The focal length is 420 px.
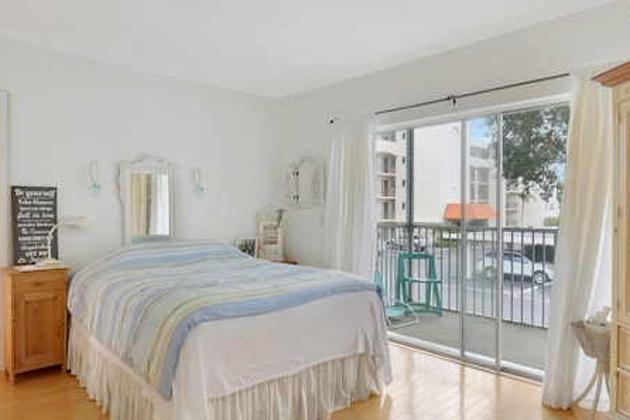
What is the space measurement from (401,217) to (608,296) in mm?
1854

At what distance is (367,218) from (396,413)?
6.08ft

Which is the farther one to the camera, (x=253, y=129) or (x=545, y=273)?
(x=253, y=129)

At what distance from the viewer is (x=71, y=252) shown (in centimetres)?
351

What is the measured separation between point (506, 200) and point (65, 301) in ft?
11.7

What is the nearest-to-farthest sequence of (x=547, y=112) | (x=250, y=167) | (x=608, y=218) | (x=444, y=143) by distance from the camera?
1. (x=608, y=218)
2. (x=547, y=112)
3. (x=444, y=143)
4. (x=250, y=167)

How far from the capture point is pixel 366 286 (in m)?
2.85

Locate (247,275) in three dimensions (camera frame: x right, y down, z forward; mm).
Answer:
(-493, 476, 3020)

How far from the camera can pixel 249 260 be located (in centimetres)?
375

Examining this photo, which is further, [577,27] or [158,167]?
[158,167]

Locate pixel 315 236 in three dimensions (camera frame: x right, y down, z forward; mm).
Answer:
(1, 304, 4664)

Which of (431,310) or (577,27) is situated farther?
(431,310)

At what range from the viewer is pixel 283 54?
366 centimetres

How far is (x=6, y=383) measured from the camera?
9.70 ft

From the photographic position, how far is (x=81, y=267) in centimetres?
353

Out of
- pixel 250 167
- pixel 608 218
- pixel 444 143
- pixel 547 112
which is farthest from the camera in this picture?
pixel 250 167

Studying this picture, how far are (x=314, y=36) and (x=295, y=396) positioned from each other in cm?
258

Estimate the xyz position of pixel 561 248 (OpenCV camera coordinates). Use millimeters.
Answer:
(1620, 255, 2814)

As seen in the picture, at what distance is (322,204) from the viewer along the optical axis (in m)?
4.58

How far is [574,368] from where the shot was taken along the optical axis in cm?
272

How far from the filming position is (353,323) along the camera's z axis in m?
2.71

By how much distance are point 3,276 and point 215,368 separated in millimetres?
2176

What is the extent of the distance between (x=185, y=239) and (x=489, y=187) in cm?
280
